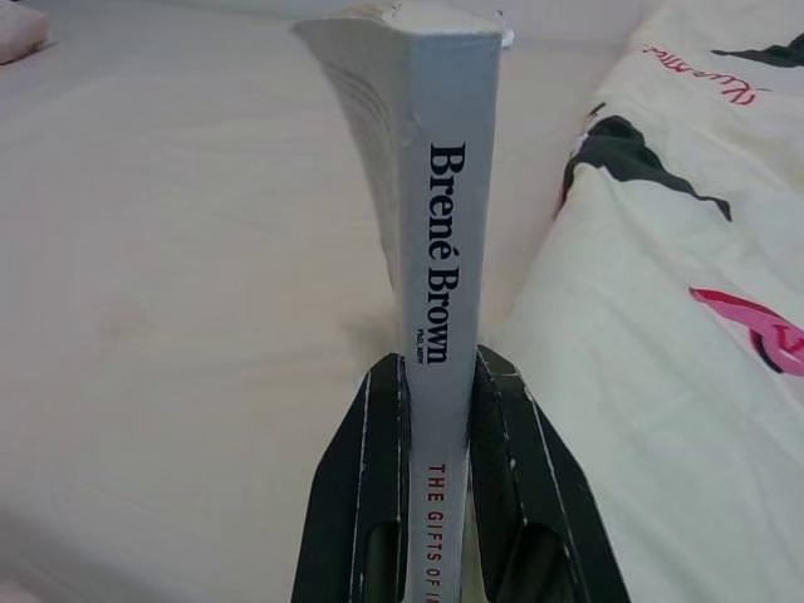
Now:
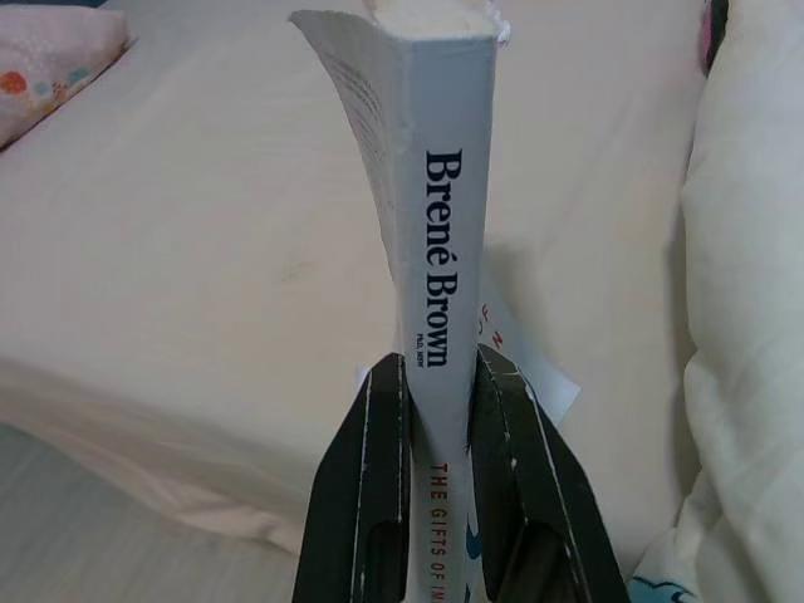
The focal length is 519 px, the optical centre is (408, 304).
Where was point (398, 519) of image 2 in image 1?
on the gripper
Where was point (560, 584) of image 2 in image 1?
on the gripper
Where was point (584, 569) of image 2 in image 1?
on the gripper
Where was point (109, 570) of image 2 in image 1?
out of view
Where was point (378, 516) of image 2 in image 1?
on the gripper
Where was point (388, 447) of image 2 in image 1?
on the gripper
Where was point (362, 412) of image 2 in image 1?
on the gripper
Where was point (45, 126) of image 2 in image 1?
out of view
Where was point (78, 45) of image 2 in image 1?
out of view
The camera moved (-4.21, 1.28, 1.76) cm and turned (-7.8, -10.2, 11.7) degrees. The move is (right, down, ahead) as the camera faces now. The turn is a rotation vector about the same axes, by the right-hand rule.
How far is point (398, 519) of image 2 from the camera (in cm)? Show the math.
In image 1: it moves with the camera, so can't triangulate
Depth ≈ 6.7 cm
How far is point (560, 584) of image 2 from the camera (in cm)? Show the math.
In image 1: it moves with the camera, so can't triangulate
Depth ≈ 6.4 cm
